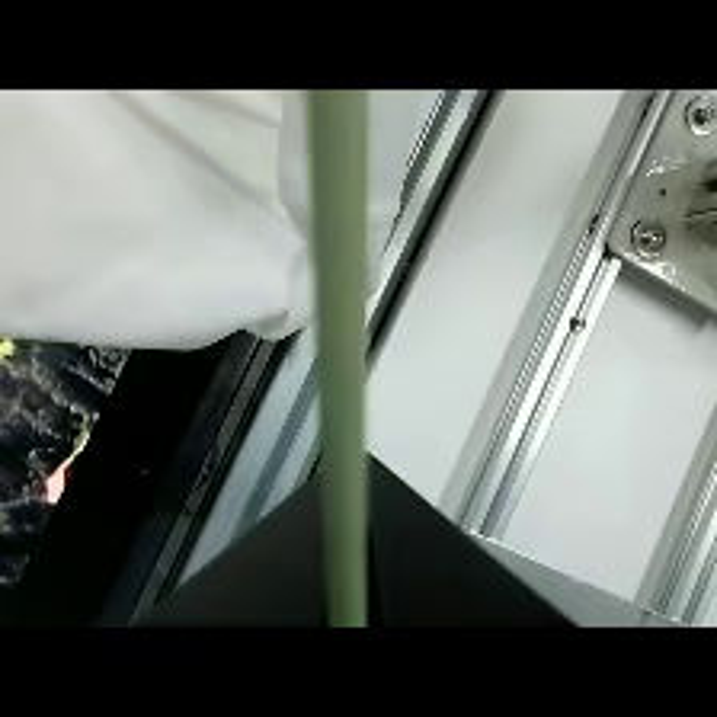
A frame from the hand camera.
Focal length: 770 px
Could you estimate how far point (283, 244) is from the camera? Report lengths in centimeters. Maybe 34.7 centimeters.
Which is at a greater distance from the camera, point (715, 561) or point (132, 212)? Point (715, 561) is further.
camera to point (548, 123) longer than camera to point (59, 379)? yes
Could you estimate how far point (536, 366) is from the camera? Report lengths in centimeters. Roughly 38.6 centimeters.
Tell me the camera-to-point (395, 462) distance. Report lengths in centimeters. I'd say 37.9 centimeters.
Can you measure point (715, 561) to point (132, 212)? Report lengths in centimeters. approx 34.5 centimeters
